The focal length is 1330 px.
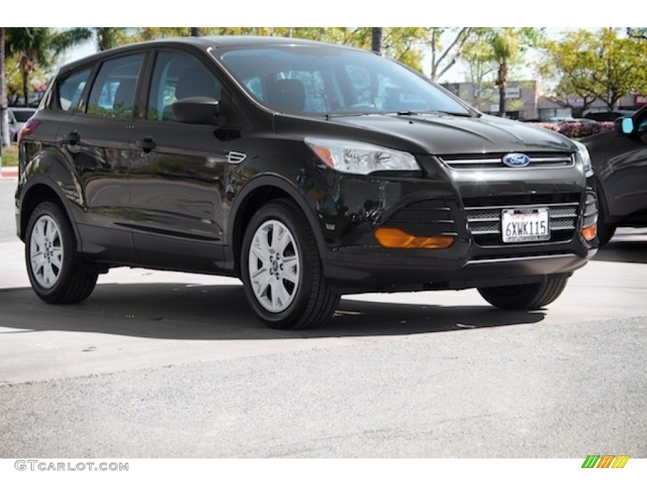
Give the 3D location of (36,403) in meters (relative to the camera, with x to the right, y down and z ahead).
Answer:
(-1.21, 0.68, 5.64)

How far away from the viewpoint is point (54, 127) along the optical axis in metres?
9.46

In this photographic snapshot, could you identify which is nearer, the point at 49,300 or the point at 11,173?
the point at 49,300

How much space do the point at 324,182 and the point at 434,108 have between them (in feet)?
4.79

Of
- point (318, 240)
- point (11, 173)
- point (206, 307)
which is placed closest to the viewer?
point (318, 240)

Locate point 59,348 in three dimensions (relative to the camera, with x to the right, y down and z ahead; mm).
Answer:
(-1431, 574, 7230)

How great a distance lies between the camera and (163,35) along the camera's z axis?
73562 millimetres

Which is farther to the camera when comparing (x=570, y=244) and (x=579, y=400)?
(x=570, y=244)

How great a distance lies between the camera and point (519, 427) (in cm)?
509

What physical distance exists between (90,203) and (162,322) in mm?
1180

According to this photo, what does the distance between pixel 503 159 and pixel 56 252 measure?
137 inches

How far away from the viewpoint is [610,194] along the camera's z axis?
12.3 meters

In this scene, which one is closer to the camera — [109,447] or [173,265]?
[109,447]

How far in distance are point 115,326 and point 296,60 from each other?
2.01 meters

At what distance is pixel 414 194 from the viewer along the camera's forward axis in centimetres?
721

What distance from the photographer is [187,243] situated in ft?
27.0

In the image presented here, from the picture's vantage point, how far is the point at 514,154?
752 cm

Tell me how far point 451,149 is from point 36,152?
362 centimetres

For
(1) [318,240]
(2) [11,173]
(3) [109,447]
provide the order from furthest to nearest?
(2) [11,173], (1) [318,240], (3) [109,447]

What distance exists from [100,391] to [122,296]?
4.02m

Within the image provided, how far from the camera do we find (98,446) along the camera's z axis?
486 cm

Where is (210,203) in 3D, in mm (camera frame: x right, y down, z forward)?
(-679, -234, 8031)

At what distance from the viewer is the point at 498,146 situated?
7.48m
